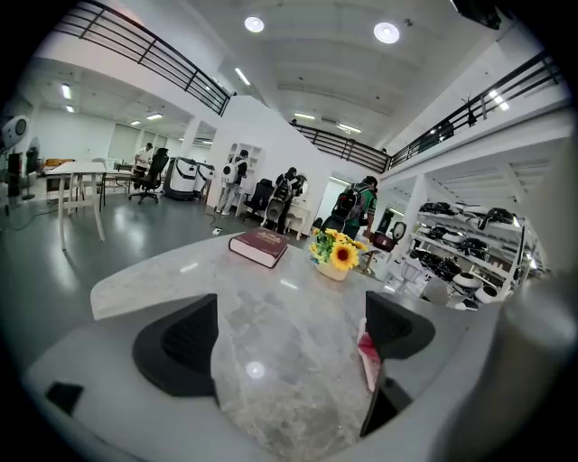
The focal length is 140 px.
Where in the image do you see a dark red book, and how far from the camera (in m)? (259, 247), 0.41 m
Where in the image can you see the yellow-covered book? I don't see a yellow-covered book.
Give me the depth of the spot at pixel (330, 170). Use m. 3.43 m
